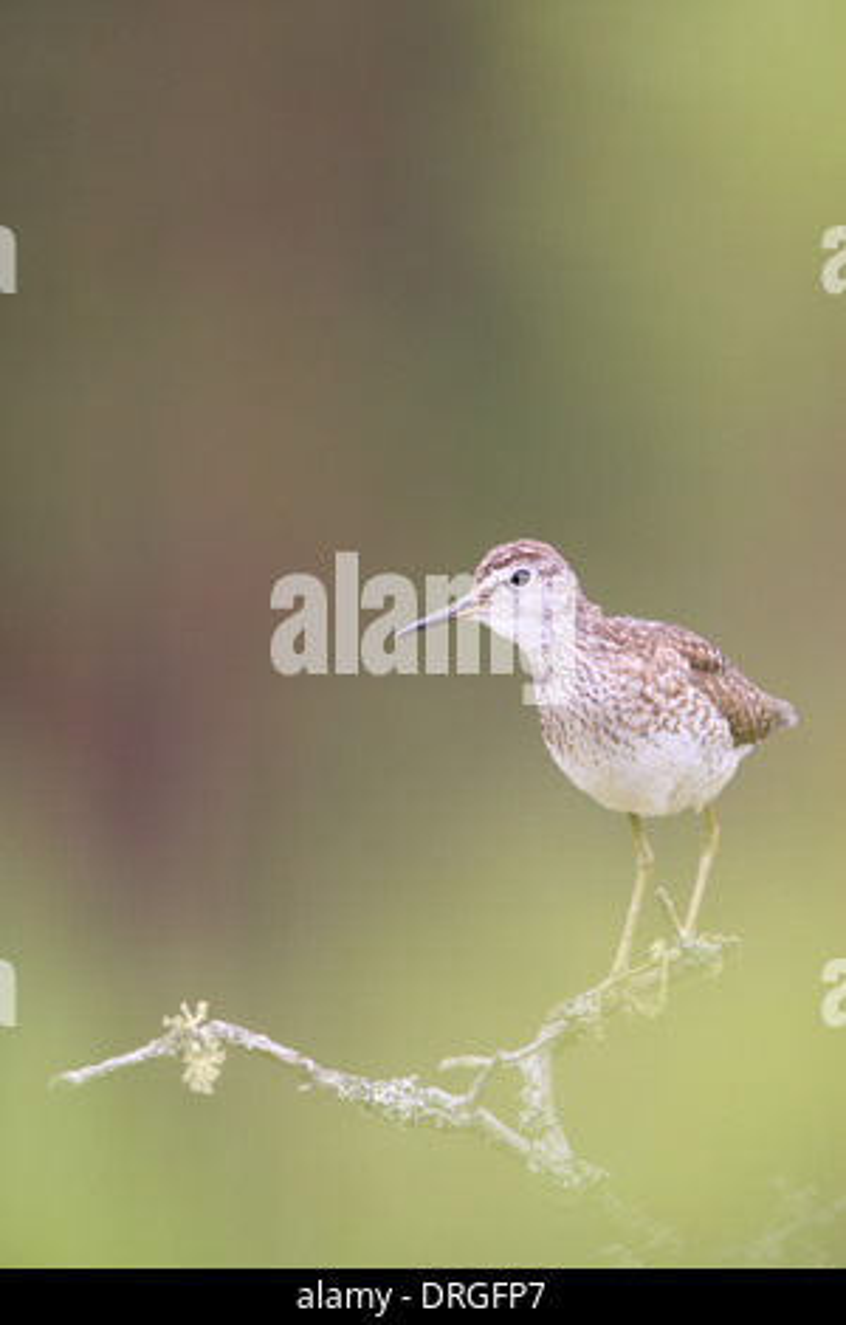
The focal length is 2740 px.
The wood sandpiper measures sixty-one millimetres across.
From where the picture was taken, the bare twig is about eight hundred six millimetres away.
